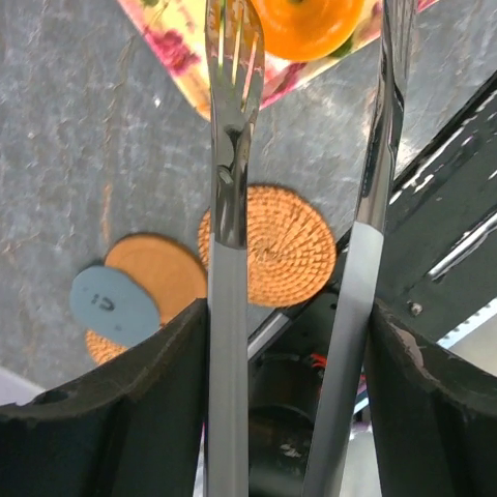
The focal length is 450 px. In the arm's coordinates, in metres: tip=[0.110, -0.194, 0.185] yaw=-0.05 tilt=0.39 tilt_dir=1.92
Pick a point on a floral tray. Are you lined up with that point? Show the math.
Floral tray: pixel (168, 33)
Spot straight below the gripper: (329, 147)
Offset right in the picture ≈ -0.100 m
Offset up in the picture ≈ 0.069 m
Picture right, in the arm's axes = (cos(yaw), sin(yaw)) = (cos(-0.05), sin(-0.05)) = (0.999, -0.050)
Picture up, in the arm's axes = (-sin(yaw), cos(yaw)) = (0.050, 0.999)
Move = offset right · picture right + offset up · picture up = -0.100 · (0.999, -0.050) + 0.069 · (0.050, 0.999) = (-0.096, 0.074) m
Goal = tip + move = (0.110, -0.194) + (-0.096, 0.074) = (0.014, -0.120) m
Length of the move = √((-0.096)² + 0.074²) = 0.121 m
Lined up (within 0.02 m)? 0.121 ≥ 0.02, so no
